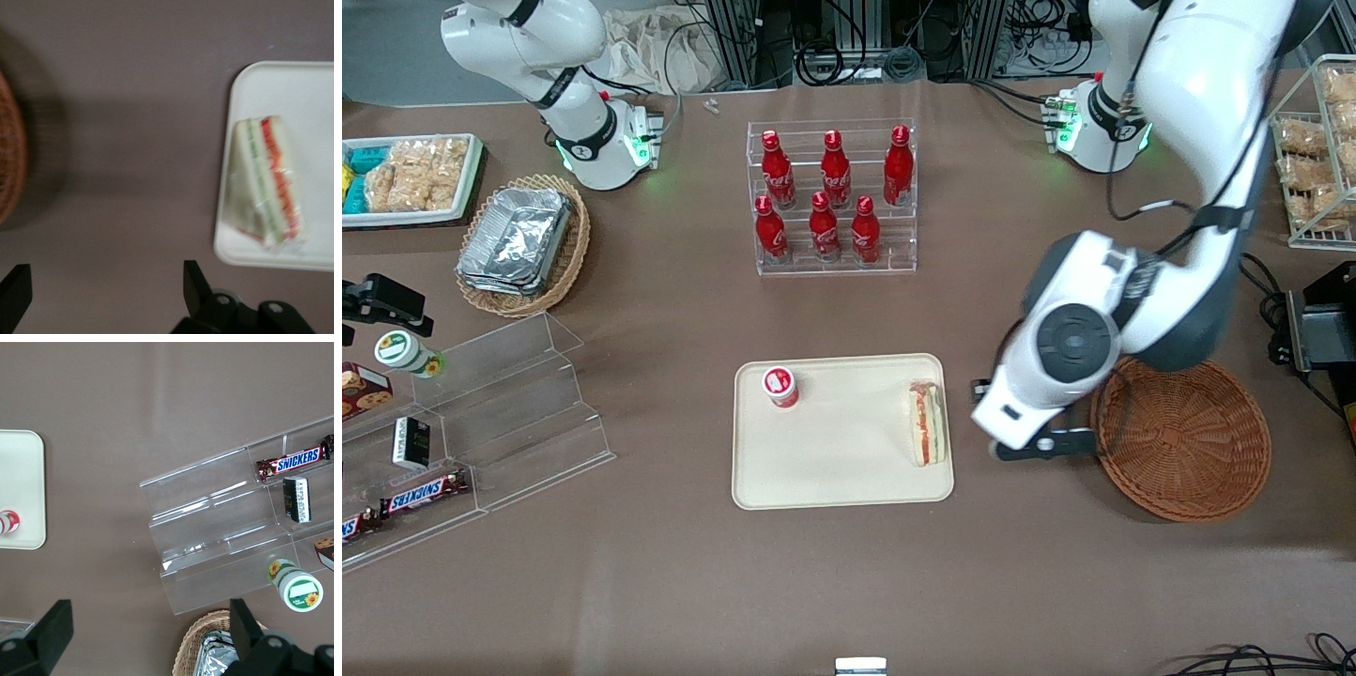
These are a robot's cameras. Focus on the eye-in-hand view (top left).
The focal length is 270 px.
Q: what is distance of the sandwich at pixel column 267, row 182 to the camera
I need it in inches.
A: 12.1 inches
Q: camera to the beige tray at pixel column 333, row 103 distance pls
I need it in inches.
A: 12.9 inches
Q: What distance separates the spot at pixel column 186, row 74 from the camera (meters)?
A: 0.321 meters
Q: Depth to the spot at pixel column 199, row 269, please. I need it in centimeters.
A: 13.6 centimeters
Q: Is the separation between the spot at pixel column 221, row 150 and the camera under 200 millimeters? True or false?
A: False
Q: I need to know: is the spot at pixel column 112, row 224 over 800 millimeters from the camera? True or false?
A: False
